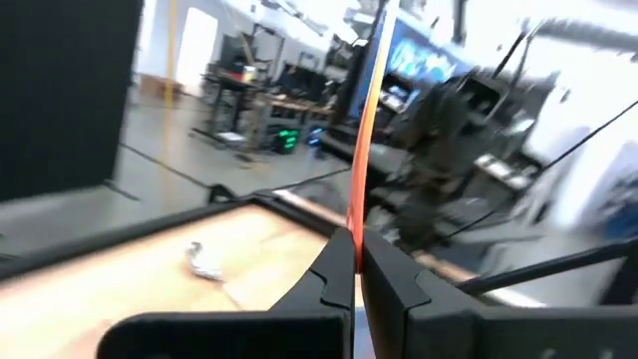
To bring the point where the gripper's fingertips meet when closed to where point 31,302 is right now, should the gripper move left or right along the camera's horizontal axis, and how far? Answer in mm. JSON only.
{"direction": "left", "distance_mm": 313}

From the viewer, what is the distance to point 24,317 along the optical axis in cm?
31.5

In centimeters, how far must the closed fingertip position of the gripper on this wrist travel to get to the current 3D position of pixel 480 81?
28.7

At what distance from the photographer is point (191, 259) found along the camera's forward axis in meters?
0.477

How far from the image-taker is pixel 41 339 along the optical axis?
0.300 m

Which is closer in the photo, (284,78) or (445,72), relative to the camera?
(445,72)

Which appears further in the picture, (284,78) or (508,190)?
(284,78)

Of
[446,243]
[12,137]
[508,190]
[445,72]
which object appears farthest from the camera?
[12,137]

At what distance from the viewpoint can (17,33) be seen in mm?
1684

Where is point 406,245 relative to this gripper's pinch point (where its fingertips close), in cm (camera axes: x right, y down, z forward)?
(17.3, 11.7, 58.8)

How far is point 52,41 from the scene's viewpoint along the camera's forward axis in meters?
1.833

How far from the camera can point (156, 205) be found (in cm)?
257.4

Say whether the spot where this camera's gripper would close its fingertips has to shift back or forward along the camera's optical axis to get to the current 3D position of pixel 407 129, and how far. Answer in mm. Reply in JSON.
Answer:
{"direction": "forward", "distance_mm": 185}

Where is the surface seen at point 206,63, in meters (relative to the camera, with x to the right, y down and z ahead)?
(-1.776, -1.854, 4.973)

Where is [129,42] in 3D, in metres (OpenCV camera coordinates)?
(-1.358, -0.992, 2.252)

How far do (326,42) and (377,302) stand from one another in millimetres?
5788

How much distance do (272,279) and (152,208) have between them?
2.339 m

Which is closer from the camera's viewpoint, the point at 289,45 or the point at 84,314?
the point at 84,314

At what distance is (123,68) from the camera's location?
228.8 centimetres

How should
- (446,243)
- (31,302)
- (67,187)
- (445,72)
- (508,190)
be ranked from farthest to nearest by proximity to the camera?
(67,187) > (445,72) > (446,243) > (31,302) > (508,190)

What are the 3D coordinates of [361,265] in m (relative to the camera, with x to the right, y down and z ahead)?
(0.011, 0.023, 0.091)

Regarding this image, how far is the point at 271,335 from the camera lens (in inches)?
1.41

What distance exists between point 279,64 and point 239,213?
508.1cm

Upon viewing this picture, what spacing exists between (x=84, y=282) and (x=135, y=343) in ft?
1.455

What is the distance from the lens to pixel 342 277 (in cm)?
7.1

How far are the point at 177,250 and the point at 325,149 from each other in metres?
0.910

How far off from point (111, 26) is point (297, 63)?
3562 millimetres
